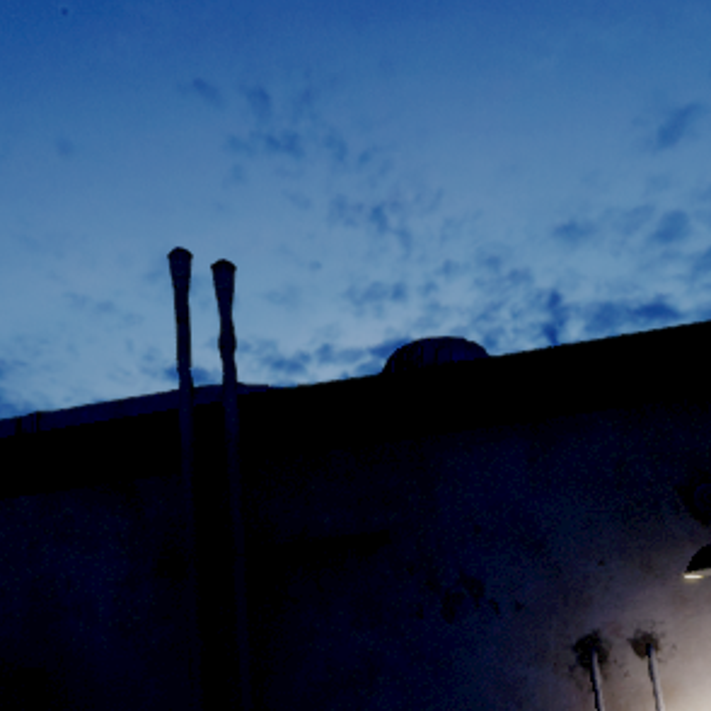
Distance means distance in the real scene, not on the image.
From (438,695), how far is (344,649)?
15.8 inches

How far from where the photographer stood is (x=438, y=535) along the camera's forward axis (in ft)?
9.72

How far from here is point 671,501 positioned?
111 inches

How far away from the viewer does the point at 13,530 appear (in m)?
3.37

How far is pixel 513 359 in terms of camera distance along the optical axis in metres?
3.08

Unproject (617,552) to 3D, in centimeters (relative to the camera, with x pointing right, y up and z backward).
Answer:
(98, -74, -280)

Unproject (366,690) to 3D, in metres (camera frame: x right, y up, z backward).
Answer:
(0.04, -1.29, -2.80)

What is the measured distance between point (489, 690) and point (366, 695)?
47 cm

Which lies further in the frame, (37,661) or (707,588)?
(37,661)

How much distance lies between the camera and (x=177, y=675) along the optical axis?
9.75ft

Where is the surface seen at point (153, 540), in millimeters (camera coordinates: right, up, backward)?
(-862, -803, -3211)

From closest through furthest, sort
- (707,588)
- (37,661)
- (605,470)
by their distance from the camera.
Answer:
(707,588)
(605,470)
(37,661)

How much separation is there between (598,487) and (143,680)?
1979 mm

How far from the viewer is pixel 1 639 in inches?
126

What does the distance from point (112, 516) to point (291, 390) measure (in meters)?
0.97

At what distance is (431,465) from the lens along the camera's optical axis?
3073 millimetres

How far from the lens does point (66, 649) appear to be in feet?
10.2

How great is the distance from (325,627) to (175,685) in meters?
0.67

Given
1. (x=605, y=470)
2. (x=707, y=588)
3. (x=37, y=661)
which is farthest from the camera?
(x=37, y=661)

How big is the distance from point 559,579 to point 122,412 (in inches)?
113

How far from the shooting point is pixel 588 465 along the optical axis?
294 centimetres
